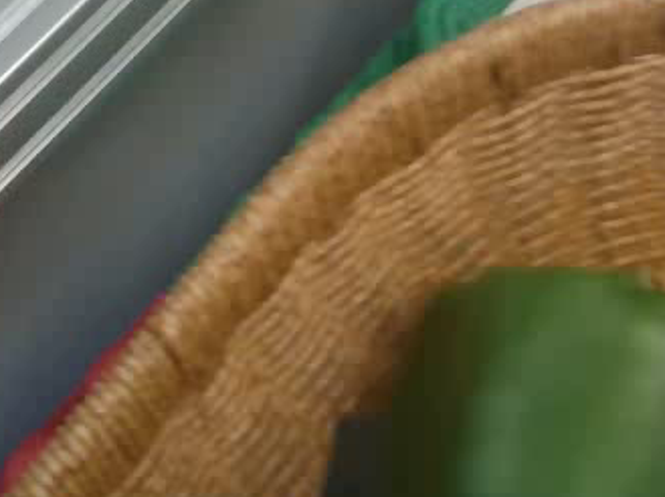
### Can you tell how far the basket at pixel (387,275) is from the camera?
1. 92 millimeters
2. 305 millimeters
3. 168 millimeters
2. 305 millimeters

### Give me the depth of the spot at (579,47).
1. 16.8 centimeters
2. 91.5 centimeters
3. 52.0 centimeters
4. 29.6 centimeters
4. 29.6 centimeters

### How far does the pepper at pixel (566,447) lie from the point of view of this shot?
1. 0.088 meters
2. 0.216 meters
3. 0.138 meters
2. 0.216 meters

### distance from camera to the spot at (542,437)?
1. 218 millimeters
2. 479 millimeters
1. 218 millimeters

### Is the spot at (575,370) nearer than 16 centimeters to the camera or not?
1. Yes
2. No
2. No

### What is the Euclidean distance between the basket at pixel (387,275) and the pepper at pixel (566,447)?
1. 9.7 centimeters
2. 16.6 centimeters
1. 9.7 centimeters

